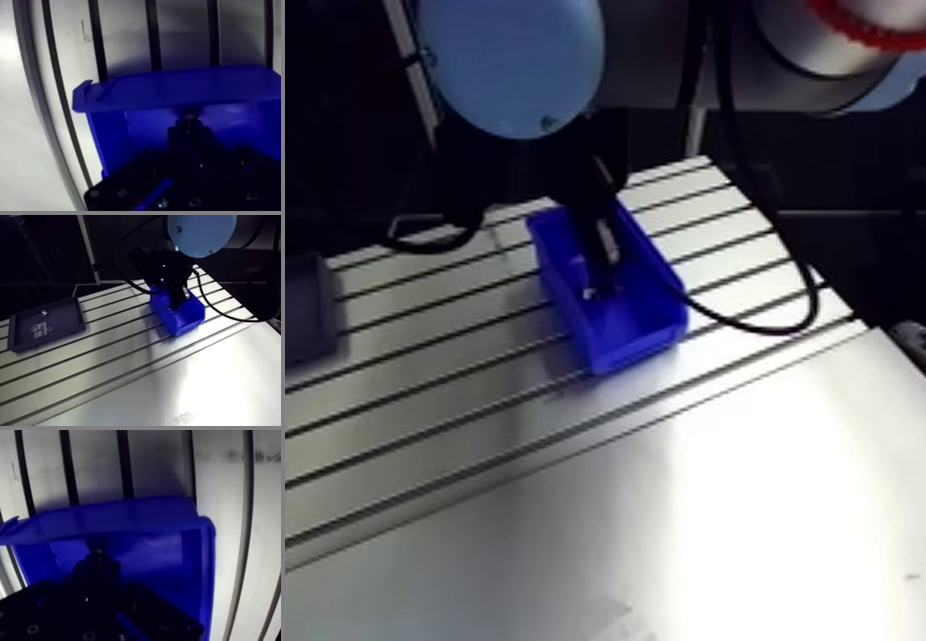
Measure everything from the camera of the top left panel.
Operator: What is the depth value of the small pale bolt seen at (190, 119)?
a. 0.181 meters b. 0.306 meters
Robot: a
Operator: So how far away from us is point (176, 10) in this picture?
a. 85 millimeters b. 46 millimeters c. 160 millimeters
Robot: c
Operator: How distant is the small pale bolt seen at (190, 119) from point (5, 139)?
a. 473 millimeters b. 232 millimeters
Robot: b
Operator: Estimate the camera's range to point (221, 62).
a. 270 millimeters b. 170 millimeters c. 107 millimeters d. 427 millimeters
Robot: b
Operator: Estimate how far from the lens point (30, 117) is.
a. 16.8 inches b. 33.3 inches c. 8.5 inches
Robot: c
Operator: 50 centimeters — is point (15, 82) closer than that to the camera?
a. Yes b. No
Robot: a
